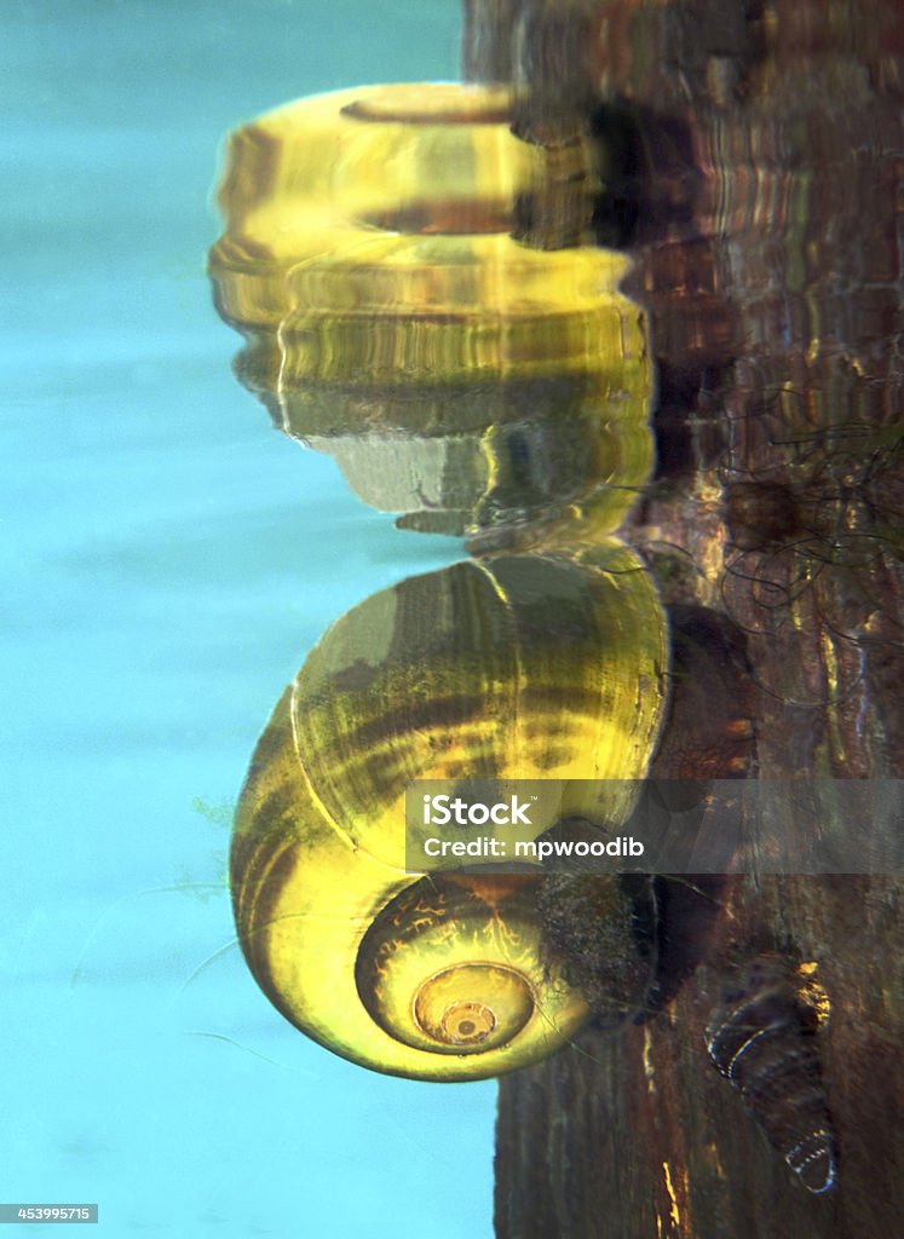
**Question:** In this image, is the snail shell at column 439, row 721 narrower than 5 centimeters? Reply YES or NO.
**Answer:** YES

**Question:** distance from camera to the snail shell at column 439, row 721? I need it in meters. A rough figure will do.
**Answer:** Roughly 0.11 meters from the viewpoint.

